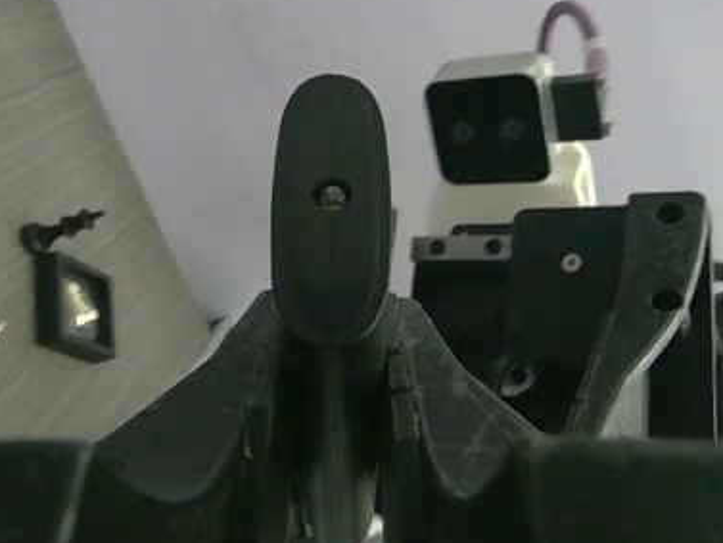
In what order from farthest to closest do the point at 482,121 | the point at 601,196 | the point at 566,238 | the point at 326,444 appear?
the point at 601,196 → the point at 482,121 → the point at 566,238 → the point at 326,444

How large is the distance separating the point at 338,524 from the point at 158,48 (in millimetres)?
730

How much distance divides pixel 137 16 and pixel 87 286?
287 mm

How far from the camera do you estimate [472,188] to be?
305 mm

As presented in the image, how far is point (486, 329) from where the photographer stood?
28.1cm

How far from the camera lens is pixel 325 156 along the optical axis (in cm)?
10.0

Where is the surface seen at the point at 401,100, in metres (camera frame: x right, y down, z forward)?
(0.038, -0.164, 0.784)

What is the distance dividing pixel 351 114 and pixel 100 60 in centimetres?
75.2

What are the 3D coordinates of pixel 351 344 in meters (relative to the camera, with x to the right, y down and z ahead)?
(-0.001, 0.008, 0.097)

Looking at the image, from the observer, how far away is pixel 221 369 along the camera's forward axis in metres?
0.103

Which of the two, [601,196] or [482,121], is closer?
[482,121]

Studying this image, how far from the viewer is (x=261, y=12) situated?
2.491 feet

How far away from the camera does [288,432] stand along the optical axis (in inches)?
4.48

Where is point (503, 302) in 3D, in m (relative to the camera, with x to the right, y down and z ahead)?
(0.048, 0.010, 0.283)

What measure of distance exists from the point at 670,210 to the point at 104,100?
2.199ft

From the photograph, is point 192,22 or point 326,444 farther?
point 192,22

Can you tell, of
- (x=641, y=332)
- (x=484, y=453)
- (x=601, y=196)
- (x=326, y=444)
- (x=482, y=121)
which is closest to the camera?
(x=484, y=453)

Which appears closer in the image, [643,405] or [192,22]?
[643,405]

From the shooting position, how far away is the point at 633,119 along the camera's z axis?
77.2 centimetres

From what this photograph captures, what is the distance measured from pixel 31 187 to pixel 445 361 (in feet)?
1.951

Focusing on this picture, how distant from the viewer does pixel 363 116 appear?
0.332 feet

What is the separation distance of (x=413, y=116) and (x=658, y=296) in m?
0.584

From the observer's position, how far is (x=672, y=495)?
0.111ft
